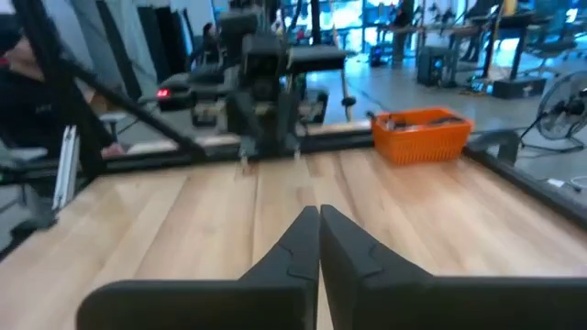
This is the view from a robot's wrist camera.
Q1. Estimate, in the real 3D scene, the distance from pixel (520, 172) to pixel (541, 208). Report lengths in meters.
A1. 0.078

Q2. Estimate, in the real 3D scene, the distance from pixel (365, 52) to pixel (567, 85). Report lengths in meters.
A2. 3.272

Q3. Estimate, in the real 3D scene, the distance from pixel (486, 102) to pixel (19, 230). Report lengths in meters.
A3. 4.484

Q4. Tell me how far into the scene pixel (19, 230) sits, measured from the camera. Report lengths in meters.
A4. 0.448

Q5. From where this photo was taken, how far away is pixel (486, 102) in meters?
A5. 3.753

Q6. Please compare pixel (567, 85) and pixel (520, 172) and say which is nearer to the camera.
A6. pixel (520, 172)

